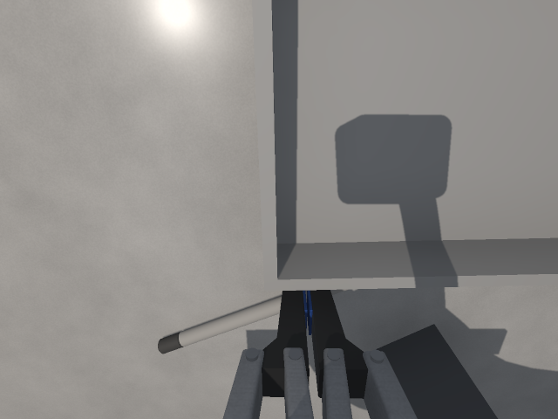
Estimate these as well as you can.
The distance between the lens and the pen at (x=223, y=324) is 6.3 in.
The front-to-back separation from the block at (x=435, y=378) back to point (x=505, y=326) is 1.0 in.
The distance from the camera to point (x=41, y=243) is 5.8 in.
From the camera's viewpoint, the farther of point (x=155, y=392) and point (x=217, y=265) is point (x=155, y=392).
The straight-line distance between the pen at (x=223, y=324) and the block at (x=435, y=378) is 4.5 in.
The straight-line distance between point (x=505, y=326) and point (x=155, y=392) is 8.8 in.
